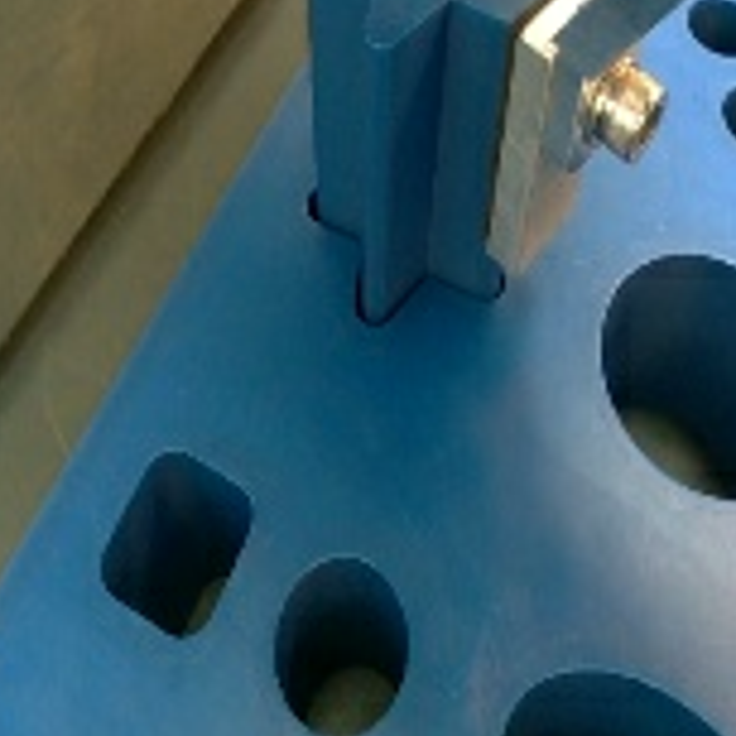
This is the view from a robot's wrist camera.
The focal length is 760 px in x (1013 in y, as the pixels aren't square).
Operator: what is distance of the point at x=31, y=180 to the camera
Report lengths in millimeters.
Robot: about 211 mm
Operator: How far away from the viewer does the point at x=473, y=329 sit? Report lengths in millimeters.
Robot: about 148 mm
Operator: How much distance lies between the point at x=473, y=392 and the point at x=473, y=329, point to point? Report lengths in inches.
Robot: about 0.4 in
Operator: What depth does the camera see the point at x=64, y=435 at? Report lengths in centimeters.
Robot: about 20.2 cm
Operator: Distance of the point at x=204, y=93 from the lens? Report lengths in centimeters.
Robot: about 25.2 cm
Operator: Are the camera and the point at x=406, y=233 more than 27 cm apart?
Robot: no
